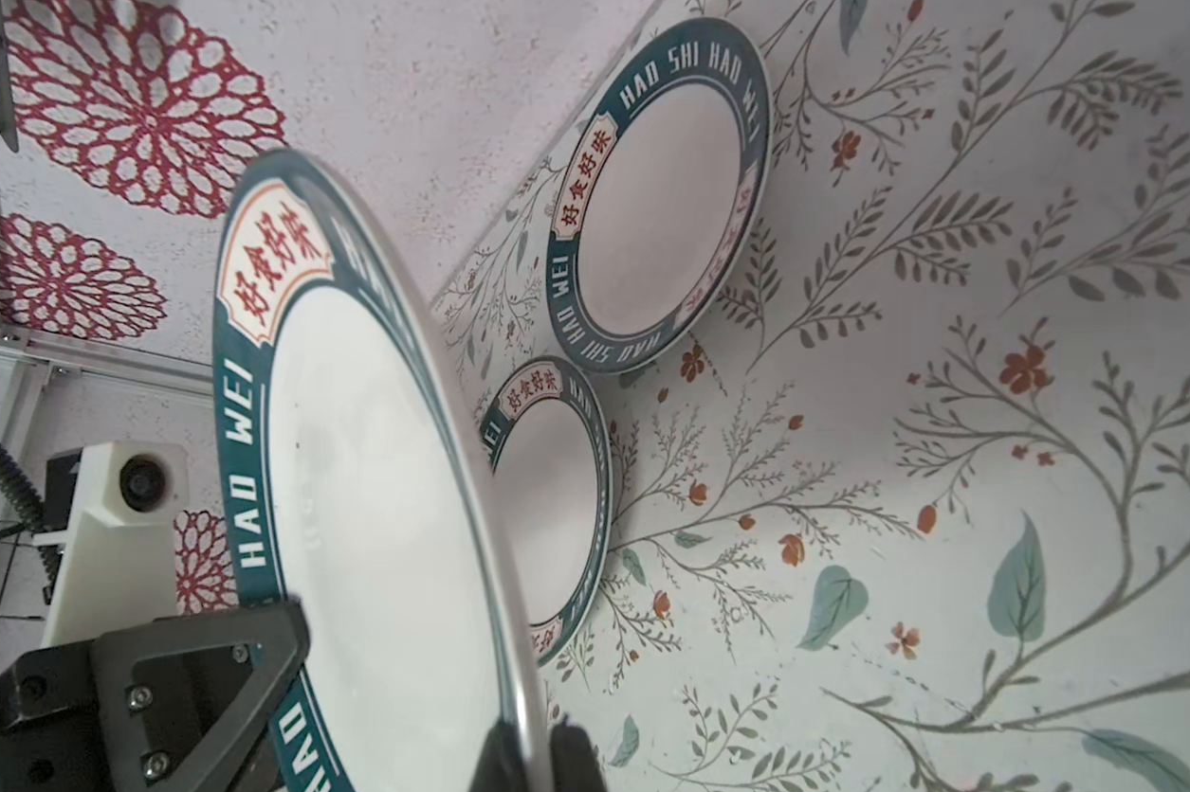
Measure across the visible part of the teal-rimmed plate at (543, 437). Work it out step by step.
True span ≈ 16.2 cm
Edge pixels: (526, 362), (585, 615)
Span in the image = sqrt((585 - 526)^2 + (615 - 362)^2) = 260 px
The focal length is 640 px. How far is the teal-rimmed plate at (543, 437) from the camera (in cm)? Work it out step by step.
Depth = focal length * true span / span in the image = 640 * 16.2 / 260 = 39.9 cm
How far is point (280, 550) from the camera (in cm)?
20.6
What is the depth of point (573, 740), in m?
0.088
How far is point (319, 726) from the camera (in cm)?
19.5
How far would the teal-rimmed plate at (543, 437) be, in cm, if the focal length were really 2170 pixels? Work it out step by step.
Depth = focal length * true span / span in the image = 2170 * 16.2 / 260 = 135.2 cm
